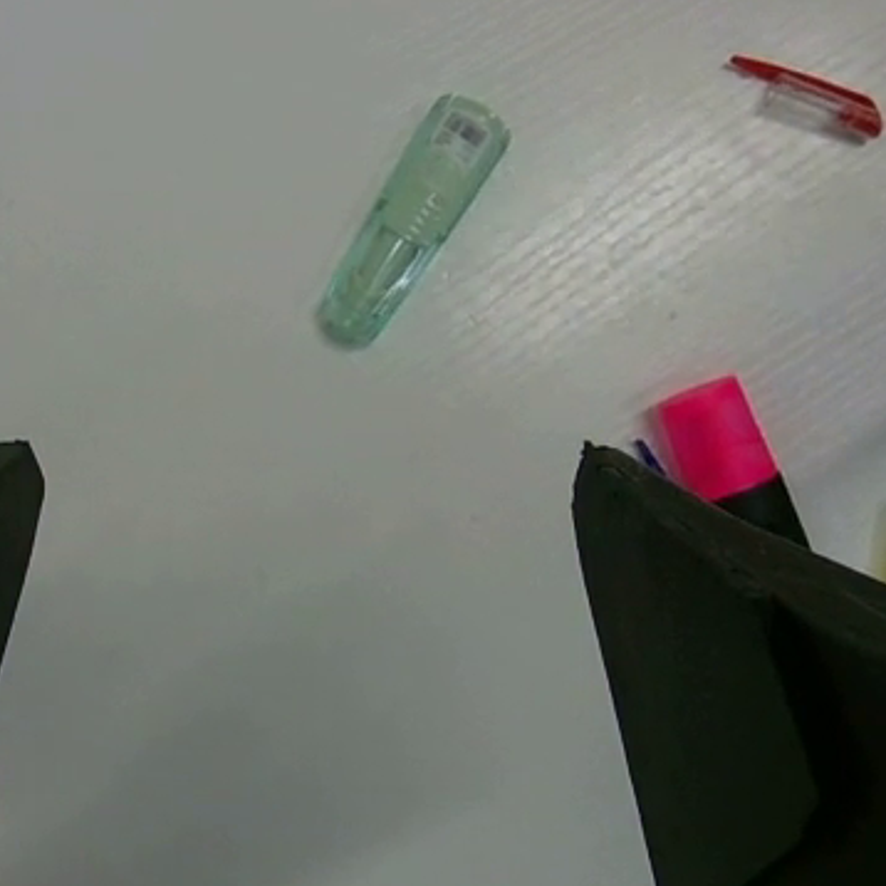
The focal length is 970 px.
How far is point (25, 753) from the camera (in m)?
0.31
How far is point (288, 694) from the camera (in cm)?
30.6
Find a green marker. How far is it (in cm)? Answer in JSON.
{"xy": [456, 149], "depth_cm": 30.3}
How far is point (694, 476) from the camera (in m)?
0.29
